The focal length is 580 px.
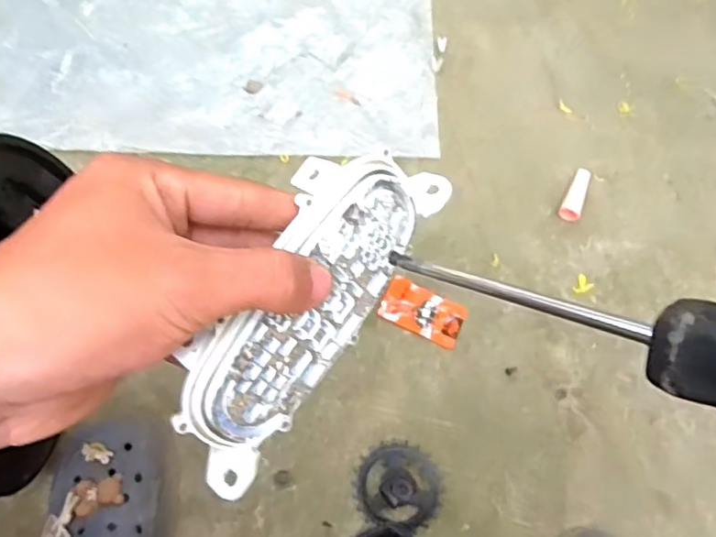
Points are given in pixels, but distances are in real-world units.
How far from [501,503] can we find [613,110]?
49.1cm

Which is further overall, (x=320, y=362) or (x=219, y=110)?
(x=219, y=110)

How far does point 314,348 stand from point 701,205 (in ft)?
2.122

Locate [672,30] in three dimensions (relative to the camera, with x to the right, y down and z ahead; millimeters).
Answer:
(412, -313, 788)

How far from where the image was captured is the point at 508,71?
76.3cm

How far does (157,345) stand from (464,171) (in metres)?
0.593

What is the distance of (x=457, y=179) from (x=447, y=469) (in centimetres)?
33.2

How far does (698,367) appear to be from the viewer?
0.152 meters

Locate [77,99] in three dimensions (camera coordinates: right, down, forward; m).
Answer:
(-0.361, -0.218, 0.724)

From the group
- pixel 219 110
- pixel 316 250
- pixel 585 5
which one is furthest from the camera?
pixel 585 5

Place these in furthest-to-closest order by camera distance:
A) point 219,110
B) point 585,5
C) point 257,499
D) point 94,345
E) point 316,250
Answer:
point 585,5
point 219,110
point 257,499
point 316,250
point 94,345

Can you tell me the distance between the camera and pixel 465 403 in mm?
614

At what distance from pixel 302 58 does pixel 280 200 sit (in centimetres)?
60.2

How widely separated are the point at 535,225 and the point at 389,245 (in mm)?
493

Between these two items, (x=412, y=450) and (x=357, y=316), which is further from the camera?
(x=412, y=450)

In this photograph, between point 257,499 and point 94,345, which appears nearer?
point 94,345

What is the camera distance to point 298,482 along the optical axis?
577 millimetres

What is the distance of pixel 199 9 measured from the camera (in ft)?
2.573

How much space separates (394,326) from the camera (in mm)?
636

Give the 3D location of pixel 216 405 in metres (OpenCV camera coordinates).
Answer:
(-0.050, 0.048, 0.200)

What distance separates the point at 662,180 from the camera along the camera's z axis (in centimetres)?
71.4

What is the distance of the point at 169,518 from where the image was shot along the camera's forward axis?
1.793 feet

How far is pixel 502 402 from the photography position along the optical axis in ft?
2.024
